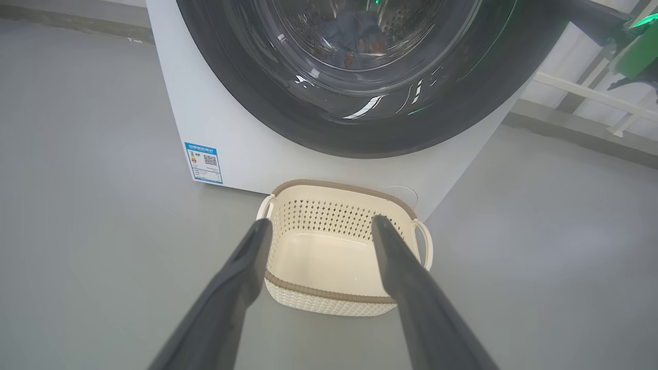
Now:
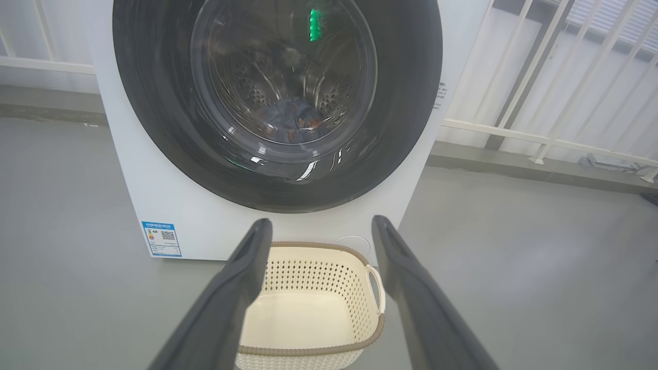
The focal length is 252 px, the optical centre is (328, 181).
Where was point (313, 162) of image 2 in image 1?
[376, 98]
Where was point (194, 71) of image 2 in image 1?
out of view
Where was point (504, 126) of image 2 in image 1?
[588, 85]
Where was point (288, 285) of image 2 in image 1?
[325, 227]
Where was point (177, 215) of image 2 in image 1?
[222, 140]
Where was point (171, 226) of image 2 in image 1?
[214, 151]
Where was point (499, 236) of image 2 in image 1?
[557, 210]
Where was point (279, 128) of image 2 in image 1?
[337, 49]
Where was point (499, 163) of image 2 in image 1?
[572, 128]
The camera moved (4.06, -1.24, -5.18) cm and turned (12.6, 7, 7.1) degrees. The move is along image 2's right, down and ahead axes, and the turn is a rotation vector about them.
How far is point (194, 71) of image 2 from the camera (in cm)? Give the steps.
Same point in image 1: out of view, so can't triangulate
Depth by eye ~ 37.8 cm
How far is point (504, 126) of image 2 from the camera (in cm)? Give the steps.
Same point in image 1: (588, 85)
Lens distortion: too large to triangulate
Depth by eye ~ 146.1 cm
